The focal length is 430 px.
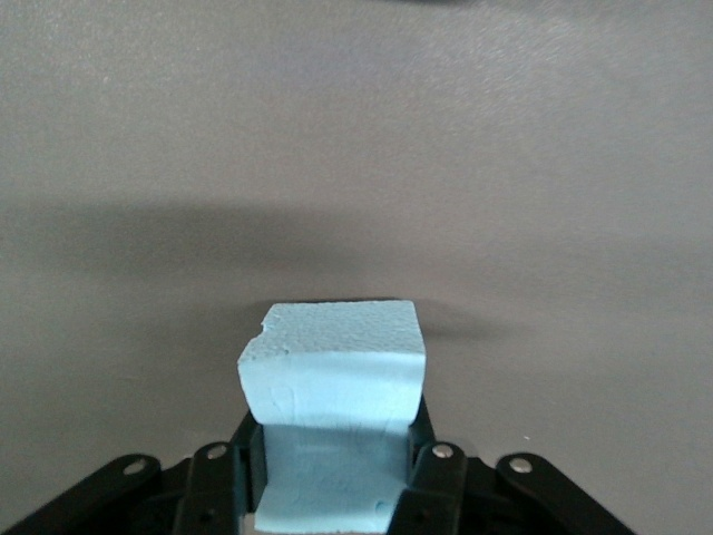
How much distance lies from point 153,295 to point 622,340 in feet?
0.728

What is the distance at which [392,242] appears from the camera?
0.191 metres

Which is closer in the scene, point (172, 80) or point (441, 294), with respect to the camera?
point (172, 80)

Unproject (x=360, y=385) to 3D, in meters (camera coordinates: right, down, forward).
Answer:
(0.000, 0.034, 0.126)

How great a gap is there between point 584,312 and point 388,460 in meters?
0.126

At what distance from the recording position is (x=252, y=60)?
16.9 centimetres

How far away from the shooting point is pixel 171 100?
173 mm

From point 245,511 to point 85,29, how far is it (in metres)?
0.182

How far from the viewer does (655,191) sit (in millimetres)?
187

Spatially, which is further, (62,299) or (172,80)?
(62,299)

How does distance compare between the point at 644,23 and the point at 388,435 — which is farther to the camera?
the point at 644,23

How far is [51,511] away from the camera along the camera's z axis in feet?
0.305

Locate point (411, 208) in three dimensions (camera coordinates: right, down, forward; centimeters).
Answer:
(2.3, -2.6, 18.7)

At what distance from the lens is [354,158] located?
7.10 inches

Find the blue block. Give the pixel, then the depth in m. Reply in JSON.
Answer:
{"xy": [334, 385], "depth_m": 0.126}

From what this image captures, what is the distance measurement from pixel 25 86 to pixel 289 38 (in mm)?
107

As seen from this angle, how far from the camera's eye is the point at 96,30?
165mm

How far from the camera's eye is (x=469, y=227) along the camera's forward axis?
7.47 inches
